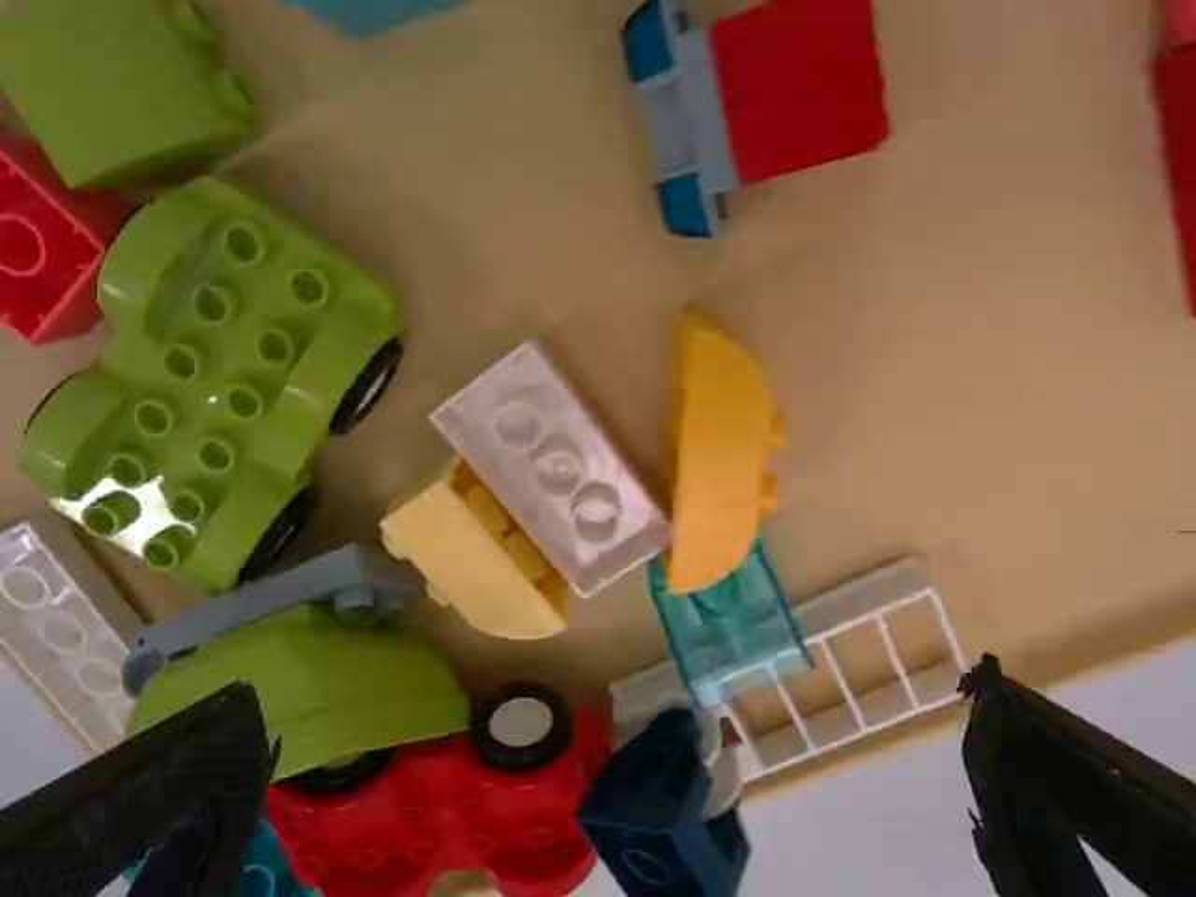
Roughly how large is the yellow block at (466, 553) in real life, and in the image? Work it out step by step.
Real size ≈ 4.6 cm
Edge pixels: (418, 495), (537, 637)
Size in pixels = √((537 - 418)² + (637 - 495)²) = 185 px
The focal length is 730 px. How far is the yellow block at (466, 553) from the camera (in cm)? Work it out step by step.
Depth = focal length · real size / size in pixels = 730 · 4.6 / 185 = 18.2 cm
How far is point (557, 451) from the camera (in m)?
0.18
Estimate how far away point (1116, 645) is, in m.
0.21
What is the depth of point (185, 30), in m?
0.15
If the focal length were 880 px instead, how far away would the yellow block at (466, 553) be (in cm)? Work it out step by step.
Depth = focal length · real size / size in pixels = 880 · 4.6 / 185 = 21.9 cm
